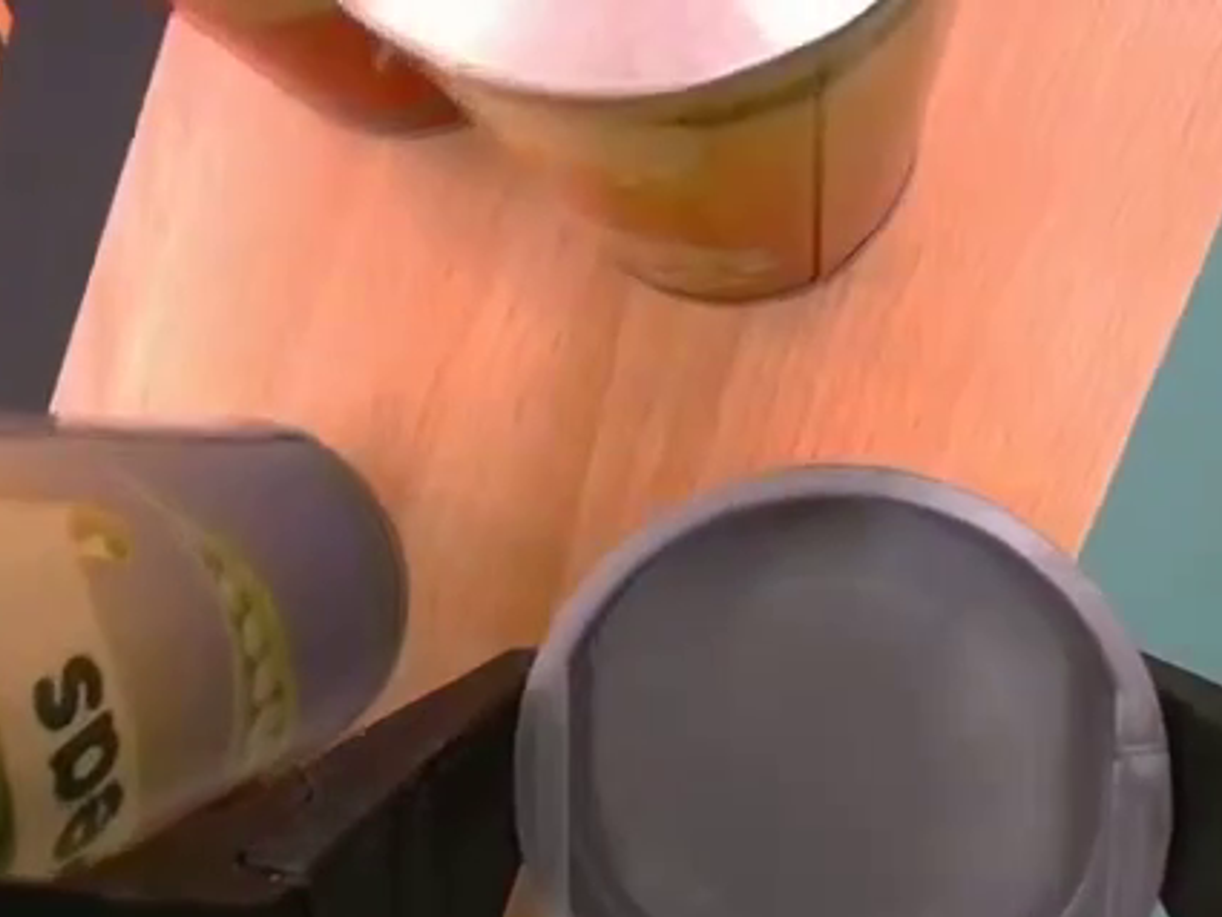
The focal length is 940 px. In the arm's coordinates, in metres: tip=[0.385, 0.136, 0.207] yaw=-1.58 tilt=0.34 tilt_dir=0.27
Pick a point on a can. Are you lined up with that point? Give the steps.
Can: at (110, 593)
Spot straight below the gripper: (827, 688)
Offset right in the image ≈ -0.081 m
Offset up in the image ≈ 0.011 m
Image right, in the arm's axes = (cos(yaw), sin(yaw)) = (cos(-1.58), sin(-1.58)) = (-0.009, -1.000)
Image up, in the arm's axes = (-sin(yaw), cos(yaw)) = (1.000, -0.009)
Move = offset right * image right + offset up * image up = -0.081 * (-0.009, -1.000) + 0.011 * (1.000, -0.009) = (0.012, 0.081) m
Target = tip + move = (0.385, 0.136) + (0.012, 0.081) = (0.397, 0.217) m
Length of the move = sqrt(0.012^2 + 0.081^2) = 0.082 m
Lined up (within 0.02 m)? 0.082 >= 0.02, so no
